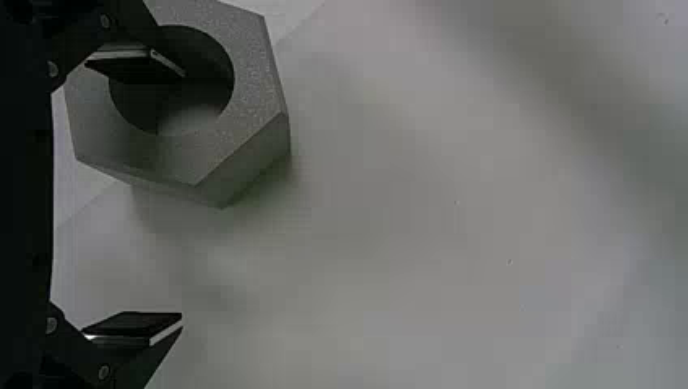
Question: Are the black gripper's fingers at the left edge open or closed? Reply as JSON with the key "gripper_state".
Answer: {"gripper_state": "open"}

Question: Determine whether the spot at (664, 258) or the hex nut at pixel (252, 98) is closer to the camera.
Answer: The hex nut at pixel (252, 98).

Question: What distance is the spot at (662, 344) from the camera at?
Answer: 21.2 cm.

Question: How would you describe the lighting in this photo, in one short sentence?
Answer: The lighting is dim and greyish, with soft shadows across the pale surface.

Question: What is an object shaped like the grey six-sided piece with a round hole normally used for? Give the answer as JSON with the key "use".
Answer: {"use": "fastening onto a bolt to hold parts together"}

